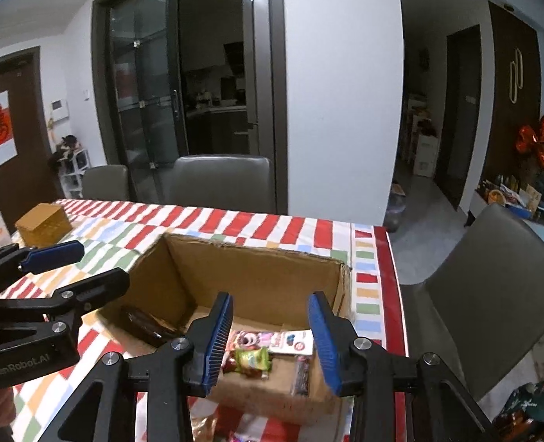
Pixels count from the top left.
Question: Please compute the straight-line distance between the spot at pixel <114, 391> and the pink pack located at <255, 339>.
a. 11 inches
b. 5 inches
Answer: a.

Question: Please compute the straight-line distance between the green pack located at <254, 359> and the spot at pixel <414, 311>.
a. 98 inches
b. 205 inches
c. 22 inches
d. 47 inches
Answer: c.

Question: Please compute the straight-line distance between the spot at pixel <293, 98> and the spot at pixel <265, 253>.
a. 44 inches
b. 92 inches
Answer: a.

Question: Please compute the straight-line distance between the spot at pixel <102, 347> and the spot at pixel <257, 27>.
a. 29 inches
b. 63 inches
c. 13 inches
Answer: b.

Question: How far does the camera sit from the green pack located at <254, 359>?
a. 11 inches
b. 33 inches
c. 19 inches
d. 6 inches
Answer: a.

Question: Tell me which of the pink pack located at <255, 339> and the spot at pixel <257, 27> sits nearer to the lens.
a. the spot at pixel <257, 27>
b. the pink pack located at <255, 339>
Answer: b.

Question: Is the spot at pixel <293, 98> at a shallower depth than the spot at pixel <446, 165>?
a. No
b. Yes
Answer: b.

